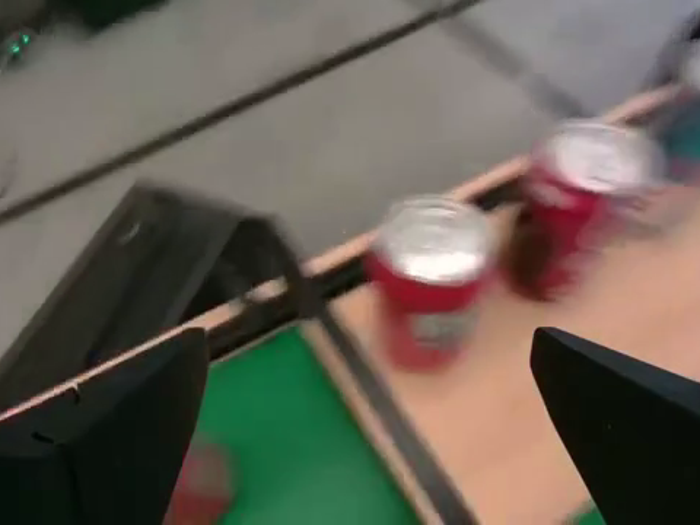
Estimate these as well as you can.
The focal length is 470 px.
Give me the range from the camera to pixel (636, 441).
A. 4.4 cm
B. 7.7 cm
B. 7.7 cm
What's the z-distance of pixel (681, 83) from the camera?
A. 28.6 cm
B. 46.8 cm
A. 28.6 cm
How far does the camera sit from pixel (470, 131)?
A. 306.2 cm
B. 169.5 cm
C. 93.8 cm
B. 169.5 cm
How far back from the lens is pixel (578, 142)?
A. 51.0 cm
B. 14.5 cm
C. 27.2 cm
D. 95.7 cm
C. 27.2 cm
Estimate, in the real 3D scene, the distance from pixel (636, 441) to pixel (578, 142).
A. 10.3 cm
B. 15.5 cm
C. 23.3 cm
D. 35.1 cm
C. 23.3 cm
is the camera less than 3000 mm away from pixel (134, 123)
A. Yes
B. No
A. Yes
